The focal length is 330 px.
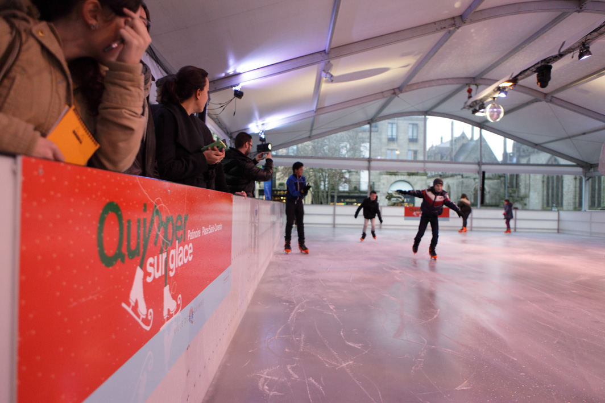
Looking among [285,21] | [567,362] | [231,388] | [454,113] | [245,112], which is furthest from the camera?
[454,113]

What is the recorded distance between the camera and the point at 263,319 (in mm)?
2322

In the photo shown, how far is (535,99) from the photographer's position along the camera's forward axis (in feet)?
37.1

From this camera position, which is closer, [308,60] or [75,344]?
[75,344]

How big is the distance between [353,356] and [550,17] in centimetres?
865

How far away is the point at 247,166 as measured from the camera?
308 cm

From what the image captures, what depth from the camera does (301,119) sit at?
1057 cm

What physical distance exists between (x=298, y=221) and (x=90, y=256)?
5.16m

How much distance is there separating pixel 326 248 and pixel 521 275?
10.8ft

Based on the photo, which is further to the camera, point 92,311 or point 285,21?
point 285,21

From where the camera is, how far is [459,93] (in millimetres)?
12305

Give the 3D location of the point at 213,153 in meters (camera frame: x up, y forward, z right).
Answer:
(0.23, 1.60, -0.43)

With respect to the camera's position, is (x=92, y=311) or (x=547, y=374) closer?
(x=92, y=311)

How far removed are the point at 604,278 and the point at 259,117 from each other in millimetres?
7674

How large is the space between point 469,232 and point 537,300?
10.1 meters

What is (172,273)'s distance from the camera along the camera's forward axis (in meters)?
0.99

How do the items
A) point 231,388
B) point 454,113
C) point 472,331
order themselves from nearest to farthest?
point 231,388, point 472,331, point 454,113

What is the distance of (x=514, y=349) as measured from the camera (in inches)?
76.6

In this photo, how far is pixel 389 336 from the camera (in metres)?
2.11

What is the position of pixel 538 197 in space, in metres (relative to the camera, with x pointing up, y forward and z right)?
(0.21, 17.50, 12.36)

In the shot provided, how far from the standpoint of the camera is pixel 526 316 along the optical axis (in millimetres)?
2557

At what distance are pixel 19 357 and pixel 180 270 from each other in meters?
0.64

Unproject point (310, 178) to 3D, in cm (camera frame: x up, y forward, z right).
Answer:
(99, 1450, 33)
